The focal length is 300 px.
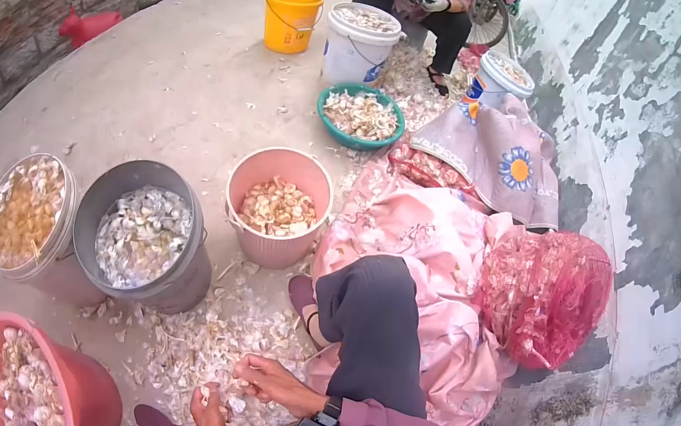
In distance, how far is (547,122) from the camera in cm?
131.3

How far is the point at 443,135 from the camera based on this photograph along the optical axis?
99.2 centimetres

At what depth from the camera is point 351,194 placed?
1.00 metres

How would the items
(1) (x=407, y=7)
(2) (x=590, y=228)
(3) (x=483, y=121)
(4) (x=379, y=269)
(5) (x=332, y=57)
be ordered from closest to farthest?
(4) (x=379, y=269), (2) (x=590, y=228), (3) (x=483, y=121), (5) (x=332, y=57), (1) (x=407, y=7)

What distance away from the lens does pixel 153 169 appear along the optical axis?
57.7 cm

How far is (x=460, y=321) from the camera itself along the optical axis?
61.1 cm

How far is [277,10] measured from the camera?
43.39 inches

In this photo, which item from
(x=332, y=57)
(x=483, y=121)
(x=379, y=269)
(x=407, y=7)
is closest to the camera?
(x=379, y=269)

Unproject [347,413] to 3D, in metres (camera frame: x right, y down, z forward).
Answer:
(0.011, 0.273, 0.344)

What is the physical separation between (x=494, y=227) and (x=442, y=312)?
1.152ft

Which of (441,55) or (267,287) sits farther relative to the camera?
(441,55)

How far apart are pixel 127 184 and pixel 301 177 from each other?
47.4cm

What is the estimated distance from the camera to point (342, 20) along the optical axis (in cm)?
100.0

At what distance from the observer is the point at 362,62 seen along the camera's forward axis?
109.0cm

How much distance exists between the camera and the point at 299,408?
1.157 ft

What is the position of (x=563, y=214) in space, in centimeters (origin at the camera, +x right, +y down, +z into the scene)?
(84.2, 2.4, 91.9)

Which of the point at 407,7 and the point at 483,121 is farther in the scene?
the point at 407,7

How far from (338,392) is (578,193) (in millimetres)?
1067

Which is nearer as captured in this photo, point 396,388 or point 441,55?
point 396,388

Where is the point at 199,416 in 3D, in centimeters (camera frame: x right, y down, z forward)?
(-21.8, 32.9, 36.2)

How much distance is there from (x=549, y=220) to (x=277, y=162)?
94.1 cm

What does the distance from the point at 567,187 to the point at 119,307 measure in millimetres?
1566

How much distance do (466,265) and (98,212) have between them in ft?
2.93
